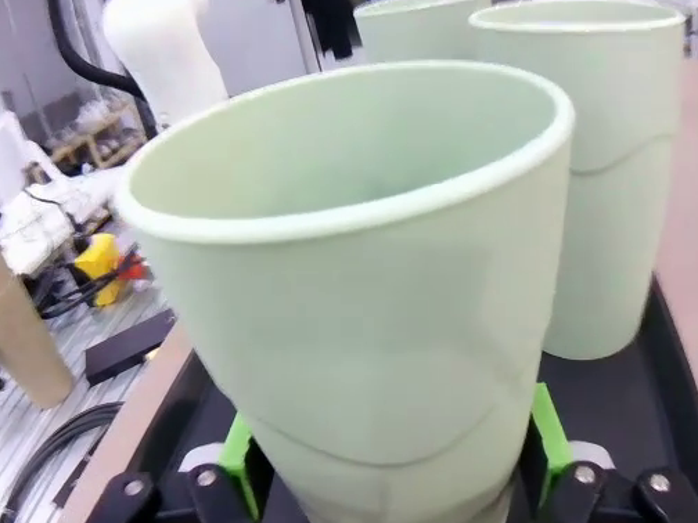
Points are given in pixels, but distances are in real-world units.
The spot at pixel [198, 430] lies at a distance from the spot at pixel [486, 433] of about 19.8 centimetres.
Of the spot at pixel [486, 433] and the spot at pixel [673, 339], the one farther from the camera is the spot at pixel [673, 339].
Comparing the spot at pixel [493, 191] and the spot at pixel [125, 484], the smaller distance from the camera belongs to the spot at pixel [493, 191].
